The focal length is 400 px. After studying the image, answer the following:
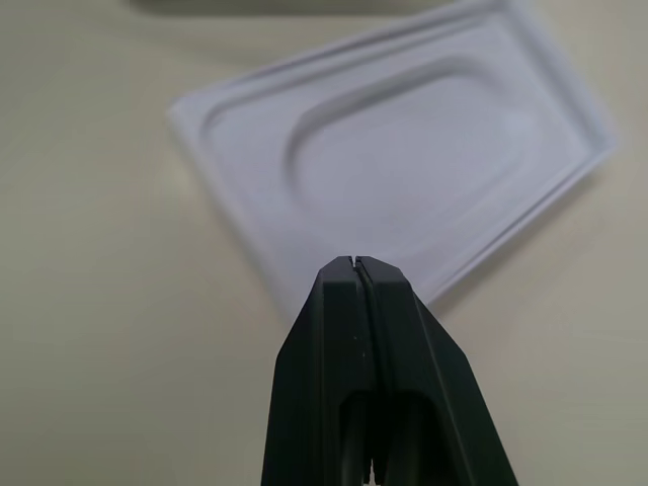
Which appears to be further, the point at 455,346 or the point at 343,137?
the point at 343,137

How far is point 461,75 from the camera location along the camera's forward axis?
179 millimetres

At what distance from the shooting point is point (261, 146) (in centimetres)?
12.9

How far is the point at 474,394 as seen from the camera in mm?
61

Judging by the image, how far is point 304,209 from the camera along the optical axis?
0.413 feet

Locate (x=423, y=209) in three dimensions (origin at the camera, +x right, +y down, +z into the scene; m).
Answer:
(0.038, -0.012, 0.145)

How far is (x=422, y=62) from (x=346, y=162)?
7.1 centimetres

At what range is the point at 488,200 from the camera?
158mm

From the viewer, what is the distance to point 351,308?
0.07 m

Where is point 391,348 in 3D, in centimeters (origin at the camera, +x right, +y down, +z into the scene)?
(1.1, 1.6, 6.2)

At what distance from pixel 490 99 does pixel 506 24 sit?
2.00 inches

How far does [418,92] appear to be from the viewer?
16.6cm

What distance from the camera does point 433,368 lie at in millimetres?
60

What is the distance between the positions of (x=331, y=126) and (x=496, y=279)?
86 mm

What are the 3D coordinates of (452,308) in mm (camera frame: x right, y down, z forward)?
(47, 23, 139)

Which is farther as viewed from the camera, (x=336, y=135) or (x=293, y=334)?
(x=336, y=135)

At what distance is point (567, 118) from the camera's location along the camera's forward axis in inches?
7.66

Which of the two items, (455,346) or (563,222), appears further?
(563,222)

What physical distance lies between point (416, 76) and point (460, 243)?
0.246ft

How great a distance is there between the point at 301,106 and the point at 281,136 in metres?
0.01
